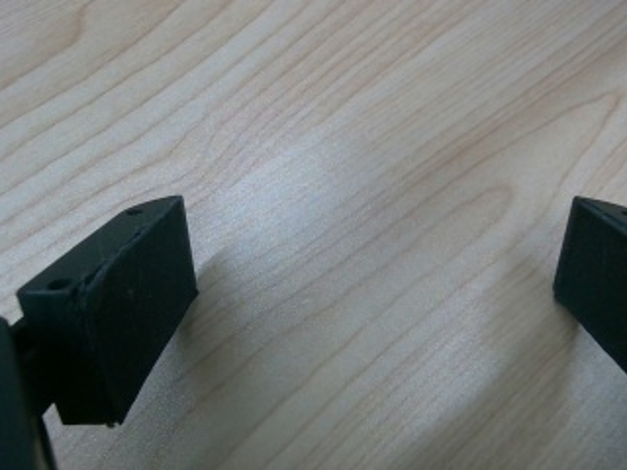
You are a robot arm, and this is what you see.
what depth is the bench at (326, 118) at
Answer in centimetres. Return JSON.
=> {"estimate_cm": 11.8}
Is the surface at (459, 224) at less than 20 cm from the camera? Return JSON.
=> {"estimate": true}
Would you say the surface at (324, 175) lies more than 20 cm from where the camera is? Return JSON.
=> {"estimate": false}
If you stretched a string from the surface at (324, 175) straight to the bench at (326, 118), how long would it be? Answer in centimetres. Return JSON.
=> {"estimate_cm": 1.8}
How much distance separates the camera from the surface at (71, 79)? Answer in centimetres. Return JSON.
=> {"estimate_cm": 12.8}
